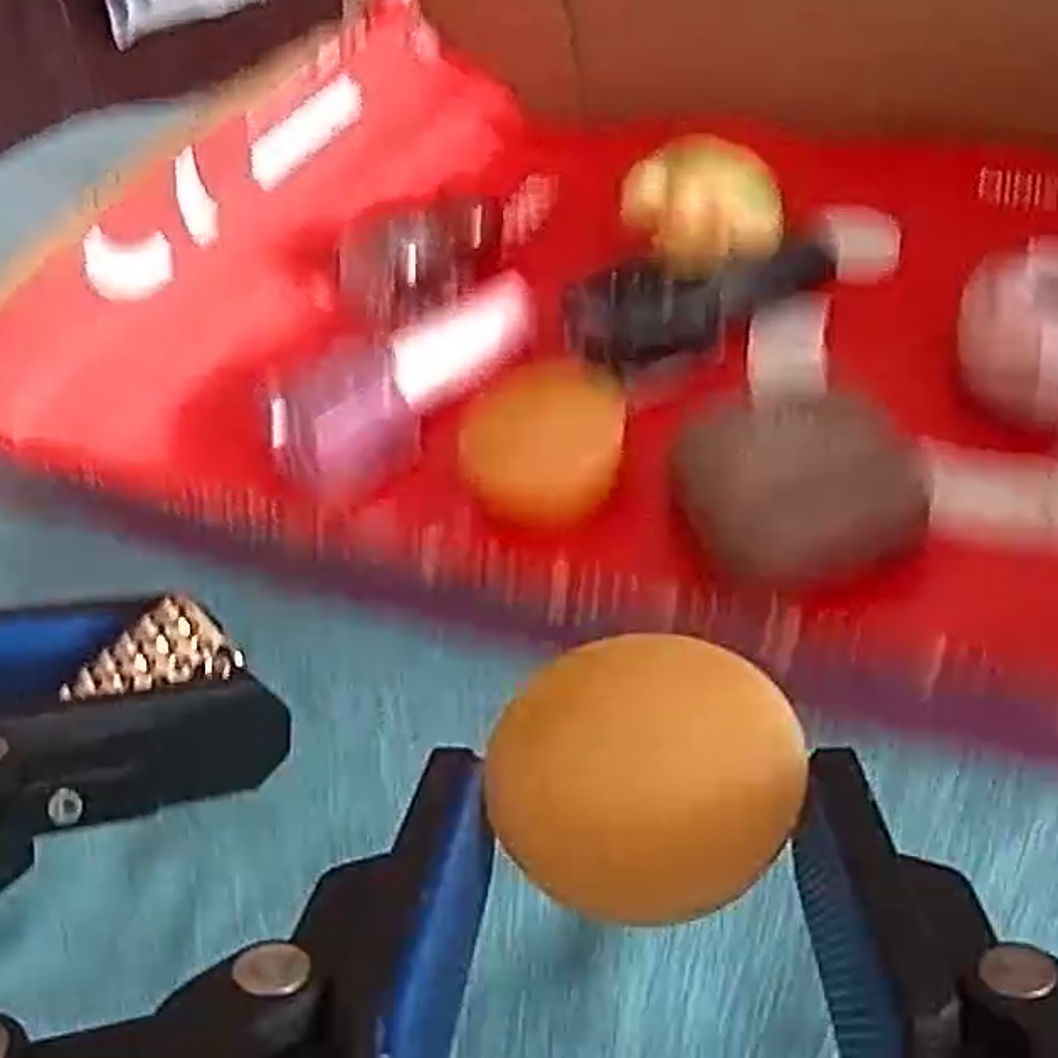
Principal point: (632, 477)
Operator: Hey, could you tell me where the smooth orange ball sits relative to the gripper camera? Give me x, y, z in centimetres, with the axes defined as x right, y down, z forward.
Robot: (0.1, 2.7, 10.4)
